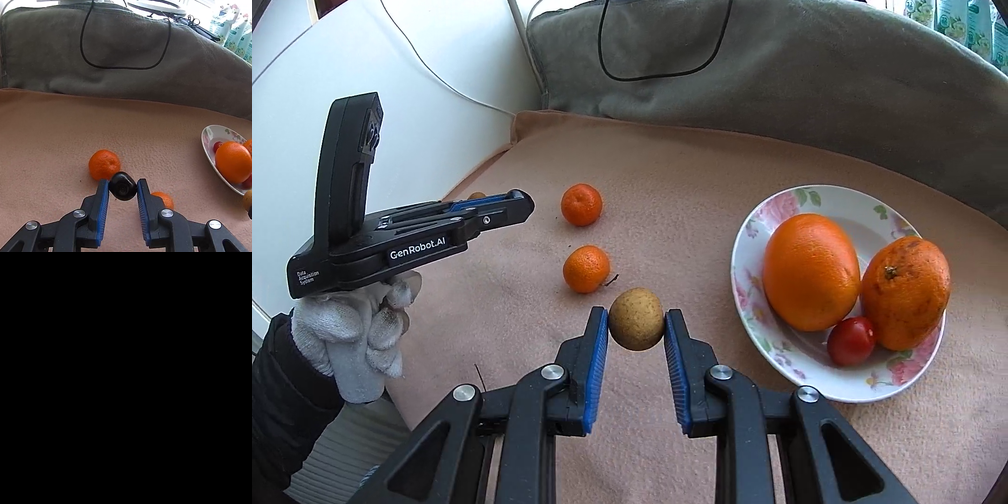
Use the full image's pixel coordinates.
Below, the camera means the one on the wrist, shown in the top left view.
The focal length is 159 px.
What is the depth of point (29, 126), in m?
0.24
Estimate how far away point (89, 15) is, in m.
0.20
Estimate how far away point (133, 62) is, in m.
0.27
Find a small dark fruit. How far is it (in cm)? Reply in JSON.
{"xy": [122, 186], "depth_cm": 11.7}
